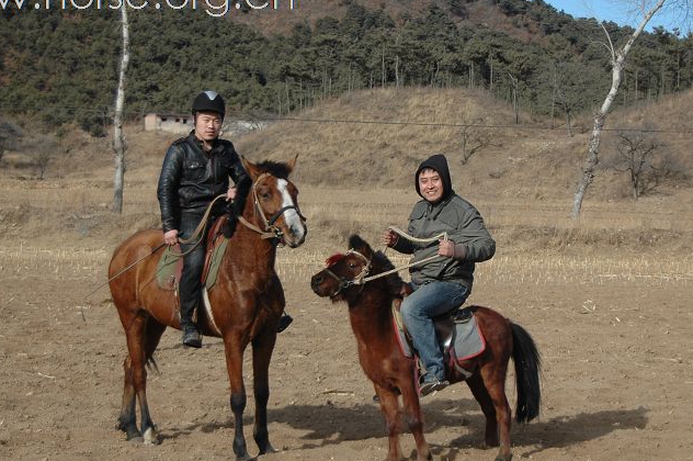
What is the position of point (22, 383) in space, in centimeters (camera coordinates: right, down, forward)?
(-352, 166, 950)

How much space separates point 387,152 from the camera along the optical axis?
5553cm

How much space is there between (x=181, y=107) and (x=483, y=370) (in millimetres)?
71894

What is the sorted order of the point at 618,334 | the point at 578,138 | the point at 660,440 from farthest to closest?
1. the point at 578,138
2. the point at 618,334
3. the point at 660,440

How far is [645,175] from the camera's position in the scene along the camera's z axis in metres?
44.8

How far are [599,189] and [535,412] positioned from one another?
38.8m

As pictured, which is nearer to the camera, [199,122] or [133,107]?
[199,122]

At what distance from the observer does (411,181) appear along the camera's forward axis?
50.5 metres

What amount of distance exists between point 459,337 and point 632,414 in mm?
2649

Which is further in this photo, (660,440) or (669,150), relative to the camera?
(669,150)

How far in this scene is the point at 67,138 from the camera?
229ft

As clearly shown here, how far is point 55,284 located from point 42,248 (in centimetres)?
617

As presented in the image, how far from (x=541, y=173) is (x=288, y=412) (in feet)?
135

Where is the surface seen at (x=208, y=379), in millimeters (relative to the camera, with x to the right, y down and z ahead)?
(-1572, 1697, 10017)

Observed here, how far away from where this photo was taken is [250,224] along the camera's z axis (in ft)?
23.0

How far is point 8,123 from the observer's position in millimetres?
62294

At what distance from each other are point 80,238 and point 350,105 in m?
45.2

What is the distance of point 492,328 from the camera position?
7.00 m

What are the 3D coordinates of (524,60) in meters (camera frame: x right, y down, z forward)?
(15.36, -14.61, 76.46)

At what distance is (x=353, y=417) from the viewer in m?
8.64

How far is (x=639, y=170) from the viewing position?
4355 centimetres

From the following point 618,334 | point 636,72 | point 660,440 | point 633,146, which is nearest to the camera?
point 660,440
